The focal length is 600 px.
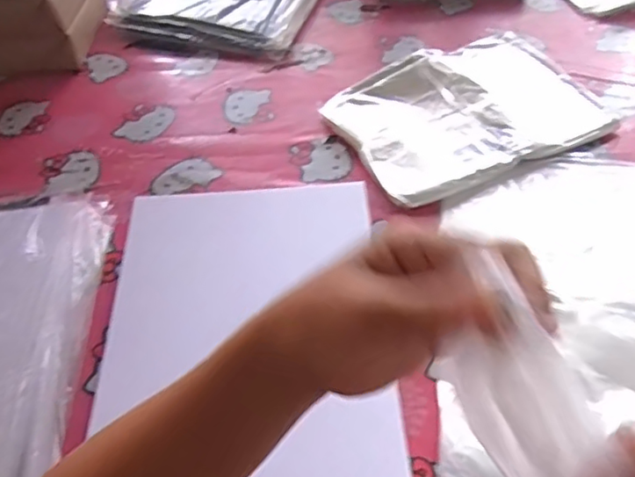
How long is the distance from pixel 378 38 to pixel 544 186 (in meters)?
0.389

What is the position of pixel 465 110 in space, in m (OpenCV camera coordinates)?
(0.191, -0.167, 0.776)

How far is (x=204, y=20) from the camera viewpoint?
953 millimetres

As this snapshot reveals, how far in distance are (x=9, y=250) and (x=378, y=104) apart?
1.594 ft

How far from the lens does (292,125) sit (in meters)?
0.807

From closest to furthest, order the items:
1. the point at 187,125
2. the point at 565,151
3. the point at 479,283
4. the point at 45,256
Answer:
the point at 479,283 → the point at 45,256 → the point at 565,151 → the point at 187,125

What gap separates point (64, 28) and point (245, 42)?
26.8 cm

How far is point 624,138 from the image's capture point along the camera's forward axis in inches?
29.91

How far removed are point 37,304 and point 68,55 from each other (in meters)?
0.472

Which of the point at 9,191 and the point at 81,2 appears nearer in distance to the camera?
the point at 9,191

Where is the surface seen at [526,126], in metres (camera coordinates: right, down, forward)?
(0.259, -0.138, 0.742)

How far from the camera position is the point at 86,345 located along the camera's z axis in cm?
59.5

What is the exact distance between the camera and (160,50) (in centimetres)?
94.1

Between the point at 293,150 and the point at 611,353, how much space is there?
1.419 feet

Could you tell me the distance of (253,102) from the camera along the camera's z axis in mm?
851

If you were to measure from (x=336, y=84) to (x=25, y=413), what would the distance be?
0.573m

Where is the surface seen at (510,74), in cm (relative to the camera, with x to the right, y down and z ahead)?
(26.7, -22.7, 82.4)

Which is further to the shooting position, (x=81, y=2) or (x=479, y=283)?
(x=81, y=2)

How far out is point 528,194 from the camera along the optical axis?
700 mm

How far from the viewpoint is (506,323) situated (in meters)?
0.221

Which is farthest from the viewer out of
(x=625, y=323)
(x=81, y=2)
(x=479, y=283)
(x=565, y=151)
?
(x=81, y=2)

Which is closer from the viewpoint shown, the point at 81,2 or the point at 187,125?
the point at 187,125

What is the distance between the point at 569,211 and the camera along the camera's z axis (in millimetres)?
683
